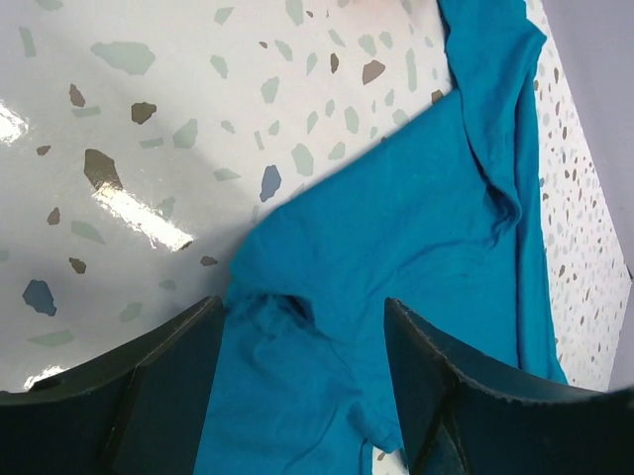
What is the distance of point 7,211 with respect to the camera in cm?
14.4

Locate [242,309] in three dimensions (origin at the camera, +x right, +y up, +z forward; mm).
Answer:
(-44, -37, 208)

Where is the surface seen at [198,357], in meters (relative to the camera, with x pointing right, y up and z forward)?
(-0.038, -0.035, 0.116)

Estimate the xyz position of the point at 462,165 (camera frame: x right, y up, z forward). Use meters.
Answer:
(0.124, 0.067, 0.345)

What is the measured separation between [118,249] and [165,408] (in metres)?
0.10

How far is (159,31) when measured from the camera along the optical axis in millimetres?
175

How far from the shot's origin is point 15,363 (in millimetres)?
149

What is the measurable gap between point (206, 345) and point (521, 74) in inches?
15.59

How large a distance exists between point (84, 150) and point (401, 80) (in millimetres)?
219

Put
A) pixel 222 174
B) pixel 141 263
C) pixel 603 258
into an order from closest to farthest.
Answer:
pixel 141 263
pixel 222 174
pixel 603 258

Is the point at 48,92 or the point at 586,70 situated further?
the point at 586,70

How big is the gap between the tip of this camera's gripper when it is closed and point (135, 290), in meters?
0.08

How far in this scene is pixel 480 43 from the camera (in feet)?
1.15

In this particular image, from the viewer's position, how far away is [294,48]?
0.22m

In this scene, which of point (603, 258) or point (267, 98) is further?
point (603, 258)

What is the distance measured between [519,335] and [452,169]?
24.1 centimetres

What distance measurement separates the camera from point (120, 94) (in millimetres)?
166

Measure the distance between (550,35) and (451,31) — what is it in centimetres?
23.0

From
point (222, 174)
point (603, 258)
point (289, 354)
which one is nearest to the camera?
point (222, 174)

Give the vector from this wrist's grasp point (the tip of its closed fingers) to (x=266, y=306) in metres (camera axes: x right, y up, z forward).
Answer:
(-0.023, -0.012, 0.068)

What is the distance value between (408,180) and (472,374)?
0.23 meters

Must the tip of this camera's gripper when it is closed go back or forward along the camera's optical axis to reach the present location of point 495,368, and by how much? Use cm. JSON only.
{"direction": "back", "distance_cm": 6.7}

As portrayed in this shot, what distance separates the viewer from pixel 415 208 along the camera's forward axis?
30.4cm

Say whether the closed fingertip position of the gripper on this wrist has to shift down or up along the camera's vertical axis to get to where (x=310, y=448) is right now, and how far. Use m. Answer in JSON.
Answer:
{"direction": "down", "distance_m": 0.109}

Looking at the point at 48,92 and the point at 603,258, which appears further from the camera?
the point at 603,258

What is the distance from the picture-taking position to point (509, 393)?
61 mm

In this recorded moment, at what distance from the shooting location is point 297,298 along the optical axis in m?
0.22
